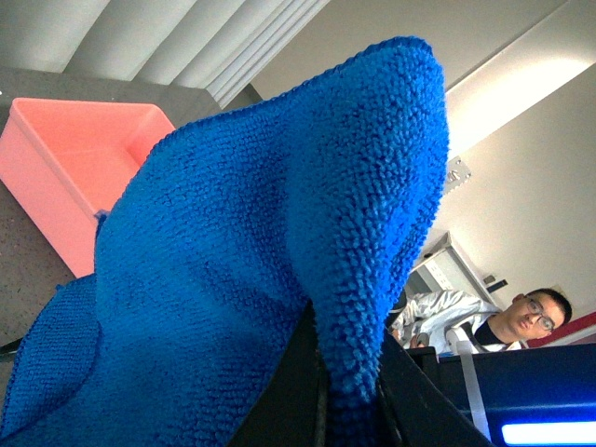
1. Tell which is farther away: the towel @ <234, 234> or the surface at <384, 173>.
The towel @ <234, 234> is further.
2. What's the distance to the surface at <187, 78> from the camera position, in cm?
Maybe 98.1 cm.
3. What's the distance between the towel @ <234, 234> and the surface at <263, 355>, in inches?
approx 1.9 in
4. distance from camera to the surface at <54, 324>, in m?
About 0.164 m.
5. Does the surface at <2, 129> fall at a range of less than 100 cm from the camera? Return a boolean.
true
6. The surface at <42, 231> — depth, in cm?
Close to 44.9 cm.
